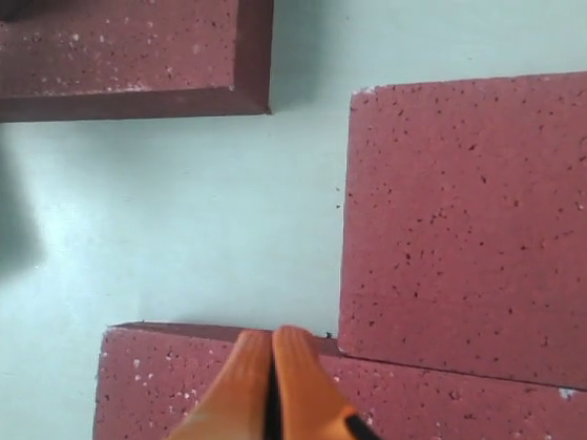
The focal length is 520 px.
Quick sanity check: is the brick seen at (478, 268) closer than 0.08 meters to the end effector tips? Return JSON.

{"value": false}

